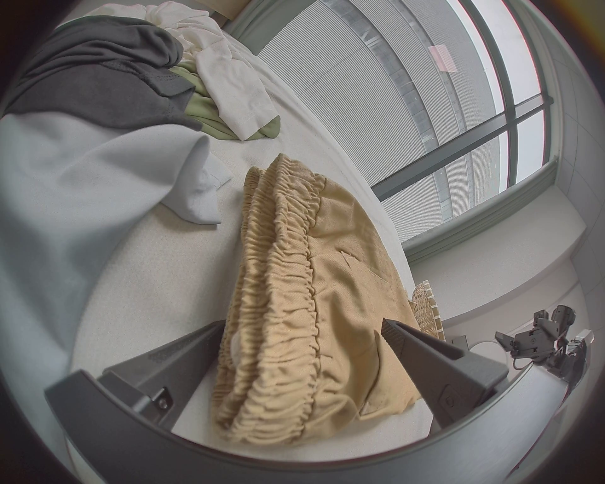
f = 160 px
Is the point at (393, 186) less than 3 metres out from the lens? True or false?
True.

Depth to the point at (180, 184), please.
~0.066 metres.

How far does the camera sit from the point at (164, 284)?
~0.060 metres.

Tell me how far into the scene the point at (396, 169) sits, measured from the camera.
~1.171 metres.

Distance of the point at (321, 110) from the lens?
~0.877 metres.

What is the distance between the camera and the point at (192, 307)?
~0.066 metres.

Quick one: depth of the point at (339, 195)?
~0.113 metres.

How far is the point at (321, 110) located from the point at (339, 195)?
~1.129 metres.

